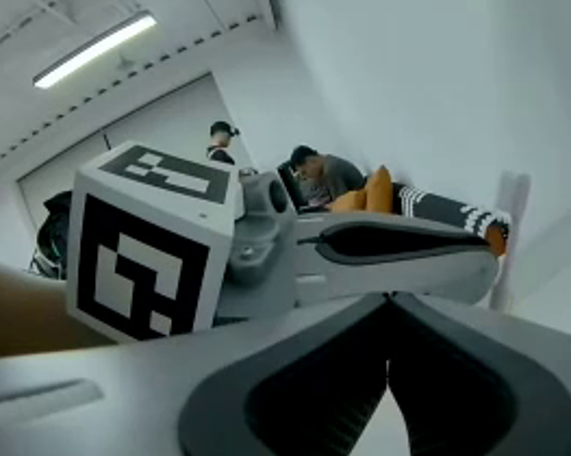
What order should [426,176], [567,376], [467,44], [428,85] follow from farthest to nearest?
[426,176], [428,85], [467,44], [567,376]

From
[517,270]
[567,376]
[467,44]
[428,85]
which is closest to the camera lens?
[567,376]

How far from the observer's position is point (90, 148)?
178.38 inches

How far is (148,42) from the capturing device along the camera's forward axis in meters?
3.321

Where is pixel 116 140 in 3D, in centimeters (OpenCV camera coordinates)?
(-234.6, -107.0, 441.6)

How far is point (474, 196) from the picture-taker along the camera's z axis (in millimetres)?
829

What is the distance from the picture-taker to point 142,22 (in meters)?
2.301

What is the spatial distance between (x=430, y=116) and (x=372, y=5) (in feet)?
1.311

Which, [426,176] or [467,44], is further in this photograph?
[426,176]

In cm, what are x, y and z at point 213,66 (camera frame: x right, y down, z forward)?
(-98.7, -194.3, 388.8)

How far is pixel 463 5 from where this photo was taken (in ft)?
1.388

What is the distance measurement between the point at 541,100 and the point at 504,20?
0.144 metres

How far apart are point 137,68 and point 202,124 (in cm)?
108.7

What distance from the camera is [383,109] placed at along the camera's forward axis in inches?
51.20

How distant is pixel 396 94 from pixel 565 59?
793mm

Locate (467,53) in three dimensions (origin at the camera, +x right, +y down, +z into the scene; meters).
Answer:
(0.337, -0.329, 0.494)

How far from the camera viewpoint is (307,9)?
5.943ft

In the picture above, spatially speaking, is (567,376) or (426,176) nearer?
(567,376)

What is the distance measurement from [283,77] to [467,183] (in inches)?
134.25

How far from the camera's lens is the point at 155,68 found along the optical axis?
4.012 m

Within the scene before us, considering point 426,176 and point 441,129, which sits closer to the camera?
point 441,129

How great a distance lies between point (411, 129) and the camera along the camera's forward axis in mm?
1069

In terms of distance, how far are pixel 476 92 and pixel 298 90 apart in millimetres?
3470
